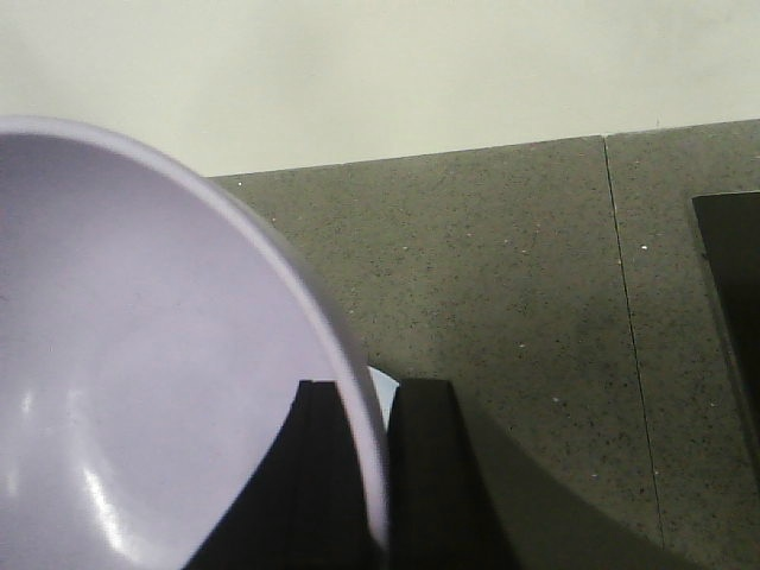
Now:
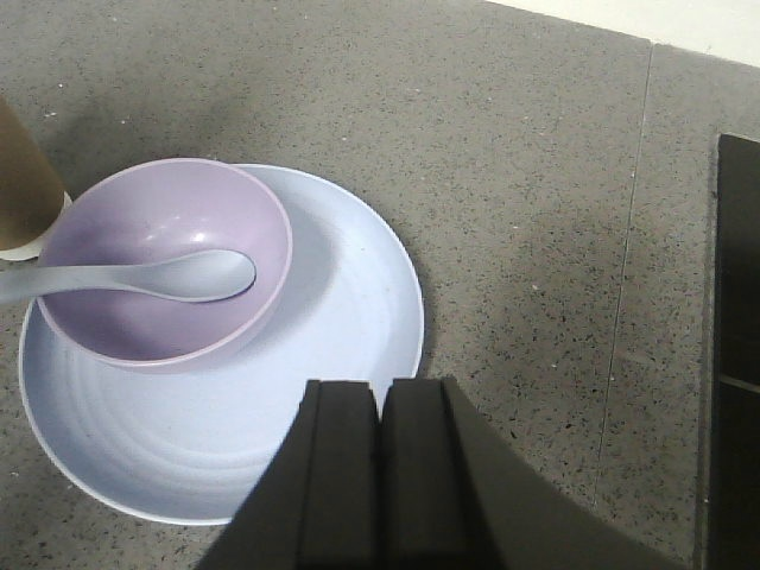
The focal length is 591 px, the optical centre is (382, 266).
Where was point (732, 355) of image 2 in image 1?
out of view
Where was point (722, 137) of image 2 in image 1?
[694, 200]
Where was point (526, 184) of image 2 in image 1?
[522, 302]
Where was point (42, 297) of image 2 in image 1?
hidden
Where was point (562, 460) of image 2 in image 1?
out of view
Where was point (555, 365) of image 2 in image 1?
[595, 474]
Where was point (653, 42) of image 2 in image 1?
[604, 135]
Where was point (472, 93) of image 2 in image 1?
[452, 235]
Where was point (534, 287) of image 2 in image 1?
[555, 400]
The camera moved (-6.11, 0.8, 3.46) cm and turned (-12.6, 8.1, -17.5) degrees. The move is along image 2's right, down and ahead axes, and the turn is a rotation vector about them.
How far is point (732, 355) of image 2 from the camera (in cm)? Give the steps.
Same point in image 1: out of view, so can't triangulate
Depth ≈ 36.9 cm
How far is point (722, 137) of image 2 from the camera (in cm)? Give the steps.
Same point in image 1: (694, 200)
Lens distortion: small
Corrected for the turn = (694, 200) rotated by (12.6, -8.1, 17.5) degrees = (627, 157)
Shift in x = 627 − 722 = -95 px
Pixels from centre = 627 − 382 = 245 px
Depth = (focal length × move right − pixels from centre × move ahead) / shift = (591 × (-6.11) − 245 × 3.46) / (-95) = (-3611.01 − 847.7) / (-95) = -4458.71 / (-95) = 46.9 cm
